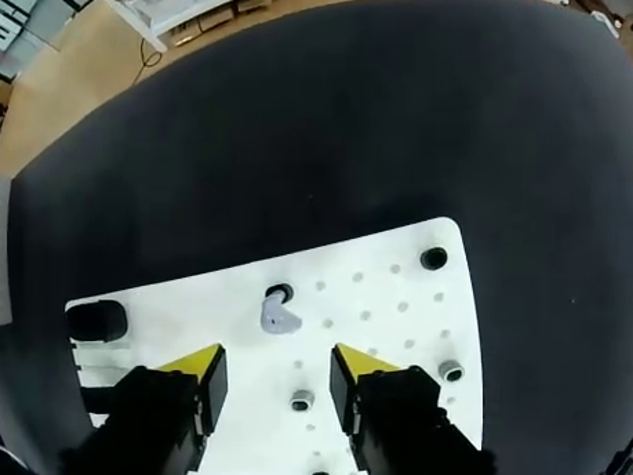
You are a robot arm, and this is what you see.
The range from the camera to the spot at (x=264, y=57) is 0.181 m.
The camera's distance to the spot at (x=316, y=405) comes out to 0.141 m.
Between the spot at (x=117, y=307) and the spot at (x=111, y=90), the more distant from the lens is the spot at (x=111, y=90).
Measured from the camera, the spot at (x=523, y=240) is 0.139 m away.
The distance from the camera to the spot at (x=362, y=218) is 0.155 m.
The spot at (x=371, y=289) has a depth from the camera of 0.144 m.
